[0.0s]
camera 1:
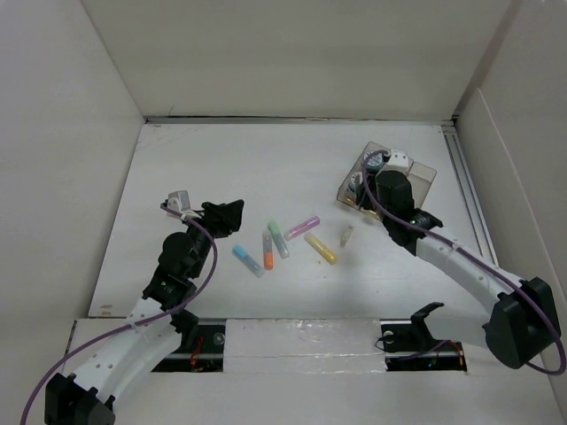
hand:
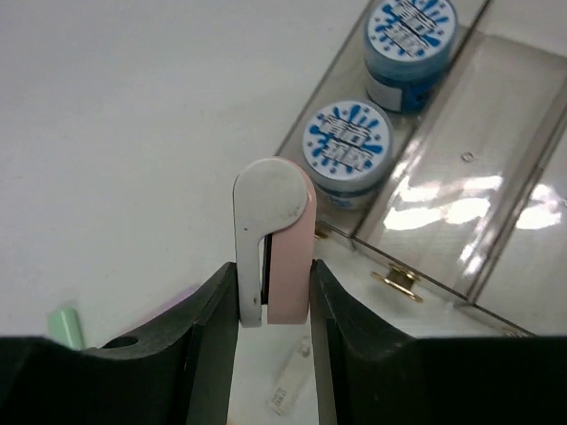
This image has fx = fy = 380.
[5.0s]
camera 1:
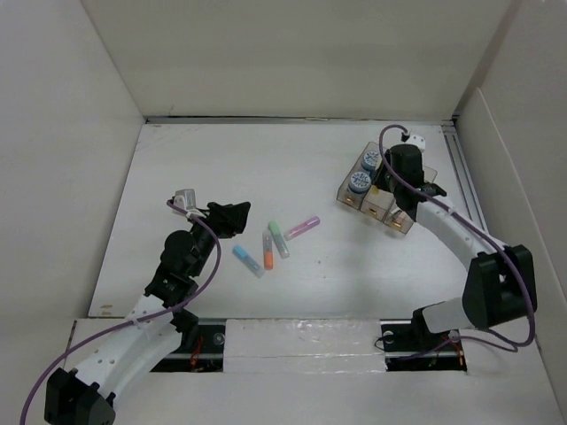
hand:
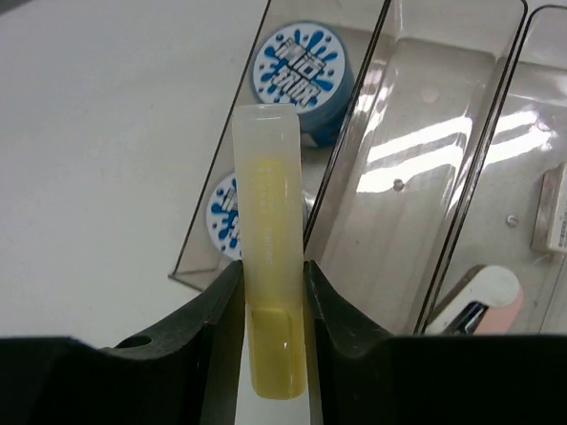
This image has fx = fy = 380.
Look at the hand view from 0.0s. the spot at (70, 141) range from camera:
408 millimeters
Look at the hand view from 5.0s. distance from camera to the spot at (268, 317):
139 millimeters
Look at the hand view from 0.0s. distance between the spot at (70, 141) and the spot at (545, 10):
471 millimeters
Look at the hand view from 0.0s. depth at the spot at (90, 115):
411 millimeters
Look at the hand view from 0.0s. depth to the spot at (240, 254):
135 millimeters
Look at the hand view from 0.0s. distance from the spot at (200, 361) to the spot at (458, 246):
262 millimeters
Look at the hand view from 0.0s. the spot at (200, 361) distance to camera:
74 millimeters
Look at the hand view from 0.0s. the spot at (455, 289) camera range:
280 millimeters
